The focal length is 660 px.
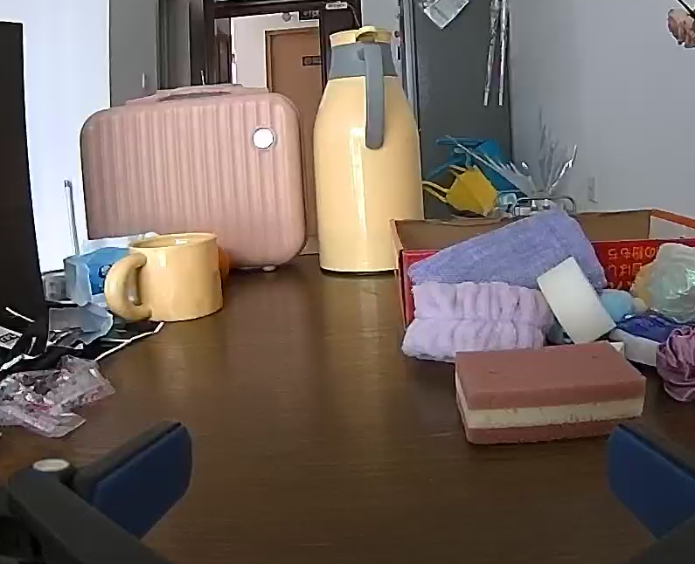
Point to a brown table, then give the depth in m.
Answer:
(319, 381), 0.467 m

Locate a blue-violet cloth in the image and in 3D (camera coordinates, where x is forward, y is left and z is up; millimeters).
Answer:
(507,250), at (507, -126, 25)

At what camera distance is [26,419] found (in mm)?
385

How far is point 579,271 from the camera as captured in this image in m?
0.442

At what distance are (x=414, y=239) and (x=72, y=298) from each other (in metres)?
0.418

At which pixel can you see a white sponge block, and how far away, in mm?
(573, 298), 428 mm

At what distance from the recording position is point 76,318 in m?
0.553

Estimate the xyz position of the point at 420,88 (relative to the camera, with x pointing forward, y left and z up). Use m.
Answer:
(3.372, -0.383, 1.032)

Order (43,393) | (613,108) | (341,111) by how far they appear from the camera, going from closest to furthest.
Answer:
(43,393)
(341,111)
(613,108)

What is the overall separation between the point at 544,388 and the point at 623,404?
1.87 inches

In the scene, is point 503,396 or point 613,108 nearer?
point 503,396

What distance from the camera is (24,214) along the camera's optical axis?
64.1cm

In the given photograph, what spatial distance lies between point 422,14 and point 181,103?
109.62 inches

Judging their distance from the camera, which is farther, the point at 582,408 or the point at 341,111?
the point at 341,111

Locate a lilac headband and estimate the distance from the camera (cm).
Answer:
[476, 324], 44.2 cm

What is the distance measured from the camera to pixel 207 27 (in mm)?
4484

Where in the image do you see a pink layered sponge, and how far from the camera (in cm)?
(548, 391), 33.4 cm

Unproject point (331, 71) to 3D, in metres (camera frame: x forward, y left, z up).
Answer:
(0.825, 0.023, 0.275)

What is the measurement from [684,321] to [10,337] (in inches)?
22.36

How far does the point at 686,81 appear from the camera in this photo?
4.723 feet

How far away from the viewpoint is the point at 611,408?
332mm

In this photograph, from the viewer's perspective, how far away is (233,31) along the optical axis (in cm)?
520.6

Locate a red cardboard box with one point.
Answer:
(686,233)
